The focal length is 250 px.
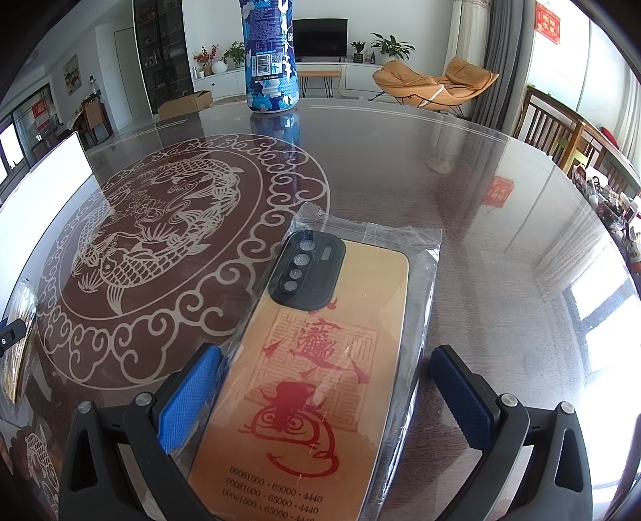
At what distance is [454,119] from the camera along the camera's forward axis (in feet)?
1.186

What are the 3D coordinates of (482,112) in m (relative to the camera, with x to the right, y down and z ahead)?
(1.520, -1.563, 1.618)

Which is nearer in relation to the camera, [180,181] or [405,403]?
[405,403]

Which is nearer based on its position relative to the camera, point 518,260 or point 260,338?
point 260,338

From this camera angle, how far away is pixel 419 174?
0.215 m

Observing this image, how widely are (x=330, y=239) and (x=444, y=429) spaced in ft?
0.392

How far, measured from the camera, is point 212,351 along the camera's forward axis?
99mm

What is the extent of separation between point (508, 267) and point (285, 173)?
206mm

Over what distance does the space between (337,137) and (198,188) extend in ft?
0.556

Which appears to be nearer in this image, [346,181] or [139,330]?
[139,330]

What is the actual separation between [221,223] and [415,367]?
0.160 m

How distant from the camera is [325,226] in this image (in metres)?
0.156

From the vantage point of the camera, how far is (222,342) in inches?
4.64

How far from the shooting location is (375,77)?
137.4cm

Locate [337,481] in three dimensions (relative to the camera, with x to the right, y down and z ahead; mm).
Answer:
(5, 77, 68)

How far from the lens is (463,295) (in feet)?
0.443

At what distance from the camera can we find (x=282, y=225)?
0.169 m
